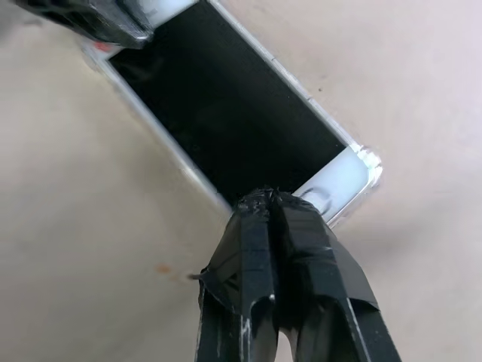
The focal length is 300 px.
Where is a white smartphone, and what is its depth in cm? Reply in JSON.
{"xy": [283, 143], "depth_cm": 11.2}
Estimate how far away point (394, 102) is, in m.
0.12
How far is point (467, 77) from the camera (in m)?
0.12
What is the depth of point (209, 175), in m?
0.11
